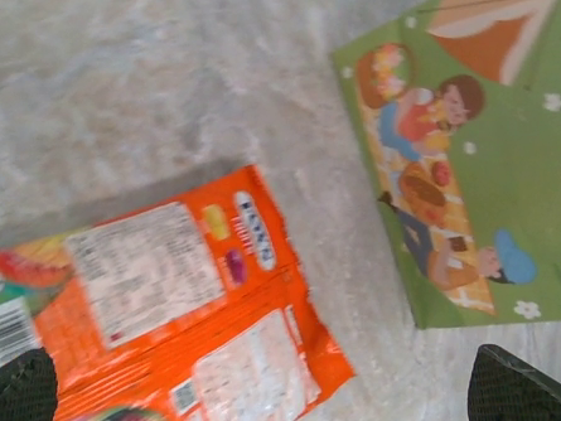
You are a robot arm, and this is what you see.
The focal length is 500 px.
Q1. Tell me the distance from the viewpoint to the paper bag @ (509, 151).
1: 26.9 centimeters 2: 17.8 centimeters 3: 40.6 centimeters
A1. 1

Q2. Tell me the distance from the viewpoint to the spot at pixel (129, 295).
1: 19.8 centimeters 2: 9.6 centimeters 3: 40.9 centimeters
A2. 1

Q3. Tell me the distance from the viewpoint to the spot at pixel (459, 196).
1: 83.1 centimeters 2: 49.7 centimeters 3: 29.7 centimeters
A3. 3

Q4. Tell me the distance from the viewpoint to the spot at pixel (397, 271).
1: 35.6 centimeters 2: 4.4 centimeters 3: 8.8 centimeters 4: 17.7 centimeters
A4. 1

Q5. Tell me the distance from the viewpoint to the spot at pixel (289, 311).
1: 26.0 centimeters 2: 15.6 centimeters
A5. 1

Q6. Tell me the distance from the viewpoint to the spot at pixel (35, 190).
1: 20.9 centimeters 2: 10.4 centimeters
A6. 1

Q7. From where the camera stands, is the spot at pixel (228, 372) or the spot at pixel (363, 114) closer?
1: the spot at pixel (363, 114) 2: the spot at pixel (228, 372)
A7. 2

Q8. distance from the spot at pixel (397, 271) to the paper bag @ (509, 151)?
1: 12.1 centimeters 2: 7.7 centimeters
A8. 1

